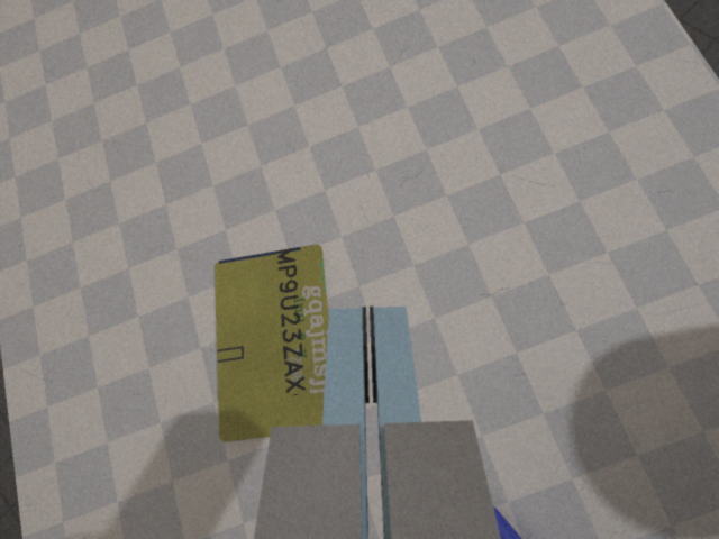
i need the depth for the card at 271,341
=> About 10.9 in.
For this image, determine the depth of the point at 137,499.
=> About 10.5 in.
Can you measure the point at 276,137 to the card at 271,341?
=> About 4.2 in.
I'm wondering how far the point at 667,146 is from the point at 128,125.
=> About 10.8 in.
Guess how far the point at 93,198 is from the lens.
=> About 12.6 in.
